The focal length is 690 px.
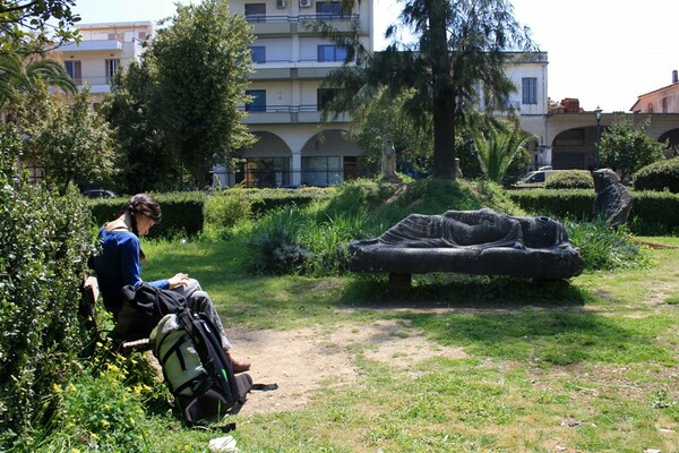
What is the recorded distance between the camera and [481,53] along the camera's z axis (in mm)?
16125

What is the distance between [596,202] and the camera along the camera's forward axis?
1600 cm

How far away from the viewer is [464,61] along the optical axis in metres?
15.9

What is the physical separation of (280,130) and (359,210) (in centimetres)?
3036

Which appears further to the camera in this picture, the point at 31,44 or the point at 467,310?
the point at 467,310

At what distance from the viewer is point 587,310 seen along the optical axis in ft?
26.5

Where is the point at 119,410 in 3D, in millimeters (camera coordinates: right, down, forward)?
(-1281, 1071, 4008)

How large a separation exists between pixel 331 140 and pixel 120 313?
137 ft

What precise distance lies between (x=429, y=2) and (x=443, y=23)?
1.88 ft

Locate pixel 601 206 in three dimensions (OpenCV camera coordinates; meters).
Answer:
(6.02, -0.45, 15.81)

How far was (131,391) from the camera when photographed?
4688mm

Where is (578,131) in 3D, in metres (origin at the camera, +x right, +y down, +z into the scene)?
(17.14, -6.77, 49.31)

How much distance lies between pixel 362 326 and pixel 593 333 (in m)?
2.37

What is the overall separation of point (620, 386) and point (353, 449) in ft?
7.43

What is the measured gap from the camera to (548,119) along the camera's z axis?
45188 millimetres

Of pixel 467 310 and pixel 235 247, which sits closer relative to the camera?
pixel 467 310

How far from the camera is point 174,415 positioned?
4.69 metres

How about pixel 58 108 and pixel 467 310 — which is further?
pixel 58 108

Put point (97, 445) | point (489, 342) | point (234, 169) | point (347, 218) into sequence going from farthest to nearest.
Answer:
point (234, 169) > point (347, 218) > point (489, 342) > point (97, 445)

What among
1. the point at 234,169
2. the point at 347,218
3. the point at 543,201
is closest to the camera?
the point at 347,218

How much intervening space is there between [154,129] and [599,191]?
2063 cm

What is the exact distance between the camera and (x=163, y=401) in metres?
4.89

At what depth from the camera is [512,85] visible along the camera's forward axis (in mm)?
17078
